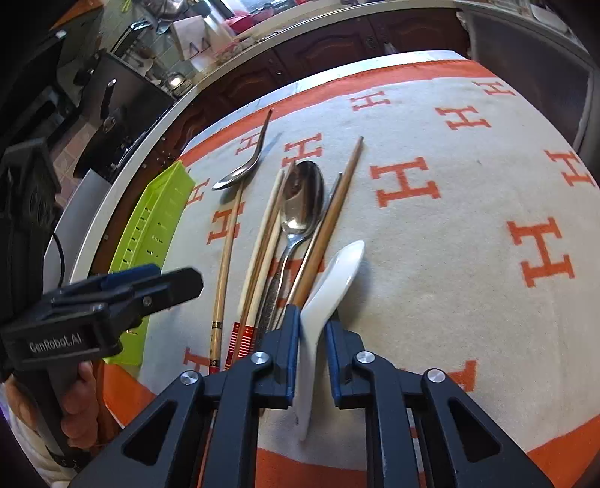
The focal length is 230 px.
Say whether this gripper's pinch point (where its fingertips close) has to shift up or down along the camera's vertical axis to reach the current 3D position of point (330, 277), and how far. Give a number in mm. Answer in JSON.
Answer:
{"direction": "up", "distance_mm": 27}

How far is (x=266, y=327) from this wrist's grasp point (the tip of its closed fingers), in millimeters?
38

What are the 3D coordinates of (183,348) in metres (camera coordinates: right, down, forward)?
(-0.119, 0.085, 0.180)

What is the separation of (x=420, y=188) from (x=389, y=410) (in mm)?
146

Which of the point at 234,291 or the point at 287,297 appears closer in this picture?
the point at 287,297

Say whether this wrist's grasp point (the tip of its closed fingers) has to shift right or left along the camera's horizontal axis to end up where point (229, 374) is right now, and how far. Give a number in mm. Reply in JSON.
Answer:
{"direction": "left", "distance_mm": 28}

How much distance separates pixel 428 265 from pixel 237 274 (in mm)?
147

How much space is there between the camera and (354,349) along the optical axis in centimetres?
8.4

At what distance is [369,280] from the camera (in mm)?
137

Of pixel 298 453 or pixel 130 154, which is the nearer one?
pixel 298 453

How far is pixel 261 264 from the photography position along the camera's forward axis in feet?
0.57

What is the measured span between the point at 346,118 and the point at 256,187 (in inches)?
5.14

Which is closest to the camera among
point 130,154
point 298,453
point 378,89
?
point 298,453

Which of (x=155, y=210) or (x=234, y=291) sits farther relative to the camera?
(x=155, y=210)

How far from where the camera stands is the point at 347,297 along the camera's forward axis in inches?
5.44

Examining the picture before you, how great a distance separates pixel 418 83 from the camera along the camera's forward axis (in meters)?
0.21

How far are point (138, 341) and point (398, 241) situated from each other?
11.53 inches

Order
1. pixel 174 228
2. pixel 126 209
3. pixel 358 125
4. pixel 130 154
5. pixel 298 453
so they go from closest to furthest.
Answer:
1. pixel 298 453
2. pixel 358 125
3. pixel 174 228
4. pixel 126 209
5. pixel 130 154

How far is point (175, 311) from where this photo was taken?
0.21 m

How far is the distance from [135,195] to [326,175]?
56.8 centimetres

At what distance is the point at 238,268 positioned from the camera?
190mm

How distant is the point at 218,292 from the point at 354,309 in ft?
0.38

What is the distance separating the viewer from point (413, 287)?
12.3 centimetres

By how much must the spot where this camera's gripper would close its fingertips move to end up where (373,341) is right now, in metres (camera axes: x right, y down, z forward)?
(0.034, 0.010, -0.010)

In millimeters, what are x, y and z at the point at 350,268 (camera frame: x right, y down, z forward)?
(19, 5, 109)

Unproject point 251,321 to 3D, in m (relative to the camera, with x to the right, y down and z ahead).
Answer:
(-0.041, 0.045, 0.153)

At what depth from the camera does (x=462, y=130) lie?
5.98 inches
